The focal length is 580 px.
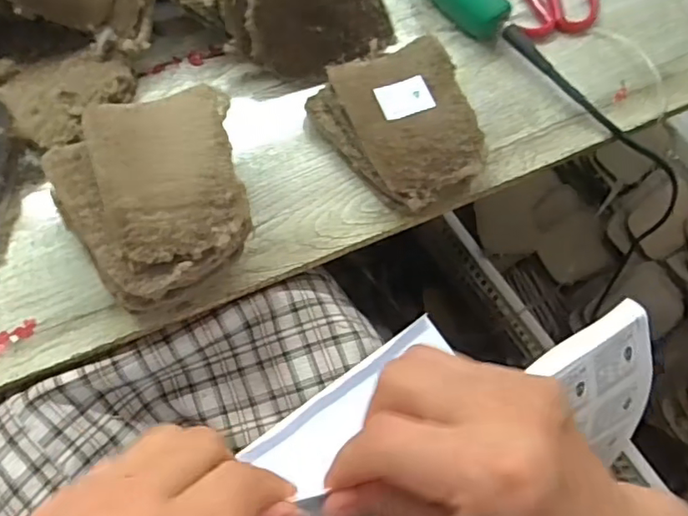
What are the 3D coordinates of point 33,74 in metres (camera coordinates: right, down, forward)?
(-0.252, -0.148, 0.456)

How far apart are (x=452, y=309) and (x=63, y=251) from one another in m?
0.65

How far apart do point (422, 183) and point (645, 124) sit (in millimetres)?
232

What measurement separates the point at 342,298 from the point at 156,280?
16.4 cm

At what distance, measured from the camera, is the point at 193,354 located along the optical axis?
17.57 inches

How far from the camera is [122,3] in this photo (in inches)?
18.86

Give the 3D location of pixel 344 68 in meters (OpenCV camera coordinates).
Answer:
(-0.001, -0.154, 0.481)

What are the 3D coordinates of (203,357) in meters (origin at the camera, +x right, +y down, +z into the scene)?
(-0.113, 0.079, 0.456)

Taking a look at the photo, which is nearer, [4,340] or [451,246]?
[4,340]

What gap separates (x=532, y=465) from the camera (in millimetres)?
183

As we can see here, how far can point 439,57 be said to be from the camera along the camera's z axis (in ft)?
1.59

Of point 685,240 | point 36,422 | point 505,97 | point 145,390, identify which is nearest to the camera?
point 36,422

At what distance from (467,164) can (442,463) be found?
0.32 m

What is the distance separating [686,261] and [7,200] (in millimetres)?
919

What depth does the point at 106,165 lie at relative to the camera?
0.38 meters

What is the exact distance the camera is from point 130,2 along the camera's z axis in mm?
476

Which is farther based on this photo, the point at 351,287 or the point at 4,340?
the point at 351,287

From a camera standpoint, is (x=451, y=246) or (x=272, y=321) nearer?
(x=272, y=321)

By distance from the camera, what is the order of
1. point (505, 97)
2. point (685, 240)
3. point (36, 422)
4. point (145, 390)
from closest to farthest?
1. point (36, 422)
2. point (145, 390)
3. point (505, 97)
4. point (685, 240)

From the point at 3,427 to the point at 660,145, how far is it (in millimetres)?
994

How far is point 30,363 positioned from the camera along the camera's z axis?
0.41 meters

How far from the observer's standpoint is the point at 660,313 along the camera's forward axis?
904 mm

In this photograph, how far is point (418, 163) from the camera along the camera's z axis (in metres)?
0.46
